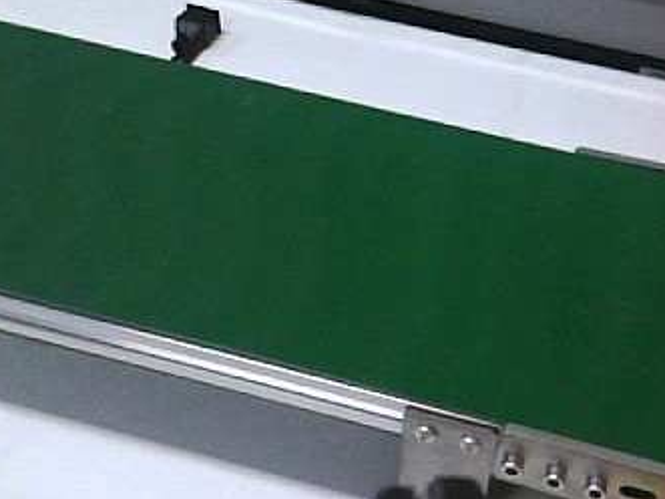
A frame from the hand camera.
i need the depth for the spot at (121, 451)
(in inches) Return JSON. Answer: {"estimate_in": 15.8}
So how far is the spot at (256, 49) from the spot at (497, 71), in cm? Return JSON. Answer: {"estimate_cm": 14.5}
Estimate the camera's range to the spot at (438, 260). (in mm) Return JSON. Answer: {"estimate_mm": 377}
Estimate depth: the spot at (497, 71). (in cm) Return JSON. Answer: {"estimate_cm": 59.2}
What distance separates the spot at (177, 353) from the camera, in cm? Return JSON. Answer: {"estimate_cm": 35.2}
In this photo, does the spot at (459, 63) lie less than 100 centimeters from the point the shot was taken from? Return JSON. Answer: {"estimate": true}
